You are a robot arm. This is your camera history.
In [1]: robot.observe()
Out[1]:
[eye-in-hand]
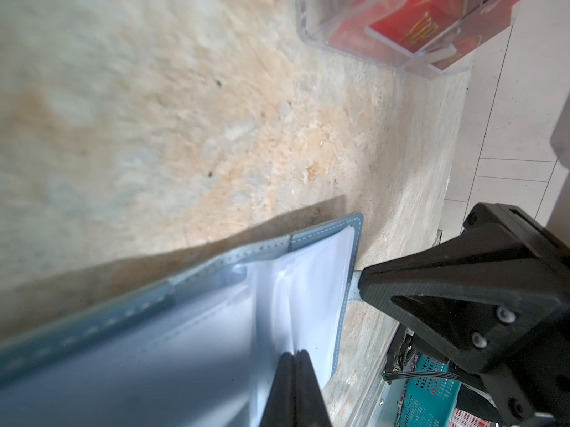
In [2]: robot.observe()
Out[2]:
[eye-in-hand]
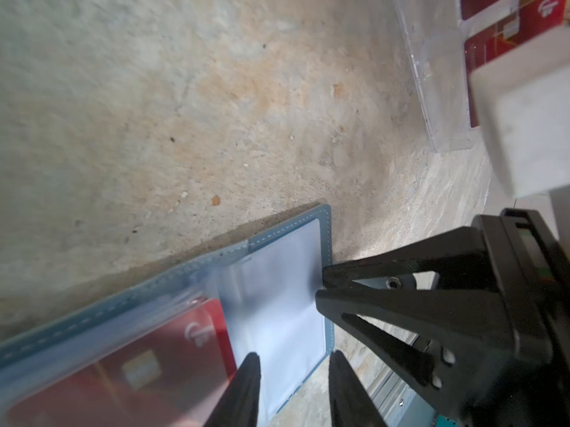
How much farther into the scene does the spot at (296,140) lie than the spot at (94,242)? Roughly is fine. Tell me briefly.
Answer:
It's 5 cm farther away.
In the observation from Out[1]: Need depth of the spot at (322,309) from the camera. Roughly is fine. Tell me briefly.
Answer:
Depth: 11 cm.
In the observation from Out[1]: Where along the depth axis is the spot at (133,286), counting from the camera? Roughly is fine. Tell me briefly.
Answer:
Around 5 cm.
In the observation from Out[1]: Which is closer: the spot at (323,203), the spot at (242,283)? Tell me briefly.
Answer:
I'd say the spot at (242,283).
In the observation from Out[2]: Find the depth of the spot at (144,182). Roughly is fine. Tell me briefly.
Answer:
Looks like 8 cm.
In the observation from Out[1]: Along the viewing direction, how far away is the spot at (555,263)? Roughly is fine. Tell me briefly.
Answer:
The depth is 10 cm.
